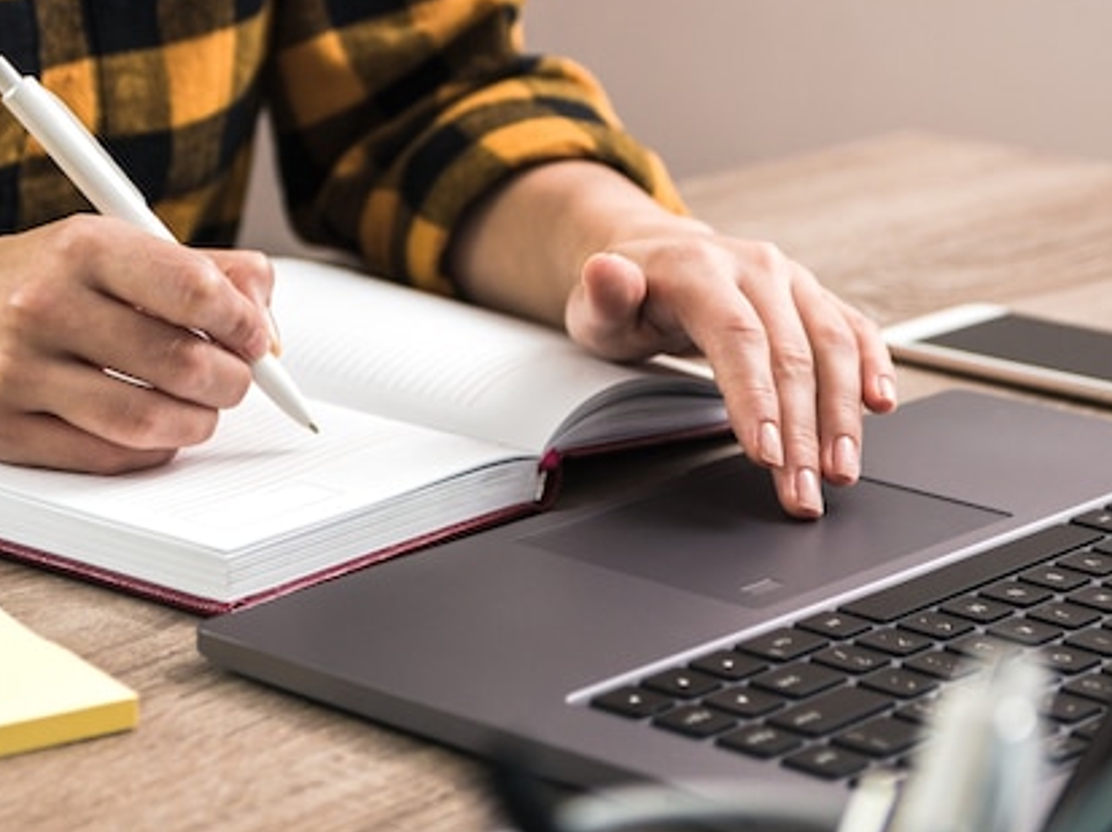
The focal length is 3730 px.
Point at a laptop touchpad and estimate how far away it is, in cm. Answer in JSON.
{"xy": [755, 534], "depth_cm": 94.6}
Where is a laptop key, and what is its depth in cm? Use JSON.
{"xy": [967, 574], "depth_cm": 90.7}
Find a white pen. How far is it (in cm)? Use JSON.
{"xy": [111, 192], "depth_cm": 101.5}
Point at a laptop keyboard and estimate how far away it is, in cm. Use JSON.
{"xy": [941, 639], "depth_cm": 85.6}
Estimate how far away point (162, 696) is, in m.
0.843
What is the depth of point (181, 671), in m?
0.860
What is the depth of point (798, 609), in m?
0.879
